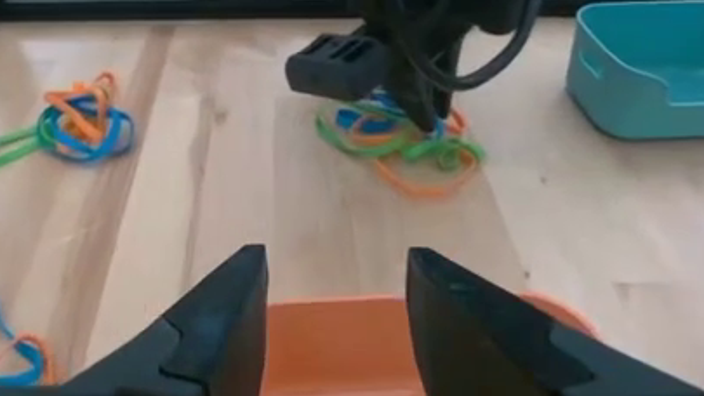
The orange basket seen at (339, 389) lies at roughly 26.6 cm from the camera.
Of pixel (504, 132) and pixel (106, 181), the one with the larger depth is pixel (504, 132).
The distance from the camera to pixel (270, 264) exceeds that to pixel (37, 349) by 5.1 cm.
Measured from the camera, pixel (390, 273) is 32.5 cm away.
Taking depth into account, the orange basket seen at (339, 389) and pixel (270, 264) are 8.5 cm apart.
